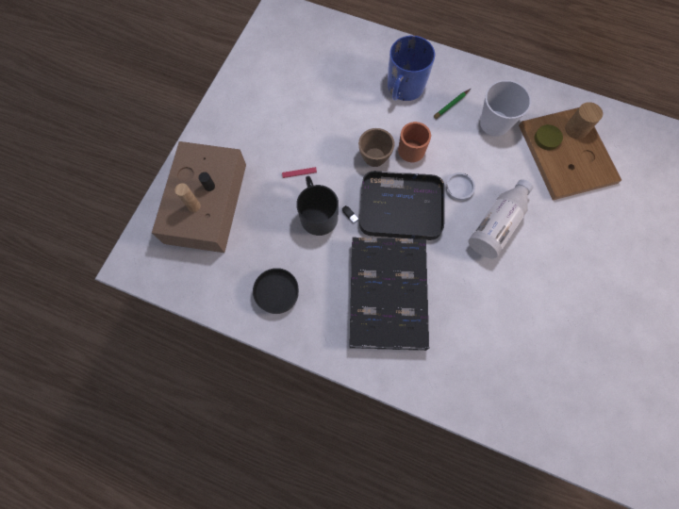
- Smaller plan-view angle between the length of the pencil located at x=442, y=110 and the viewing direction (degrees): 49
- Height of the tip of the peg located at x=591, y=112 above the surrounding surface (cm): 5.8
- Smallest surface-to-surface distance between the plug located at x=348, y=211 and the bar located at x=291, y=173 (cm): 9.4
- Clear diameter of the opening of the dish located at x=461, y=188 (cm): 5.0
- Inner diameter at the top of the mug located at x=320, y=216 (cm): 7.1
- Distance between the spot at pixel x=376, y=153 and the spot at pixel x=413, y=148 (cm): 8.6
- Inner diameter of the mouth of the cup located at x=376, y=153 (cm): 6.1
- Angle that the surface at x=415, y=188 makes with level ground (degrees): 0
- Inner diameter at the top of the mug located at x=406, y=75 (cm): 8.3
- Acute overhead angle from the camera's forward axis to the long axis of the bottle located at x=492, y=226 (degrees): 37
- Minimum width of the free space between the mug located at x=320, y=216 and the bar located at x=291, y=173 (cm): 3.5
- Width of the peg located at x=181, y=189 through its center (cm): 2.3
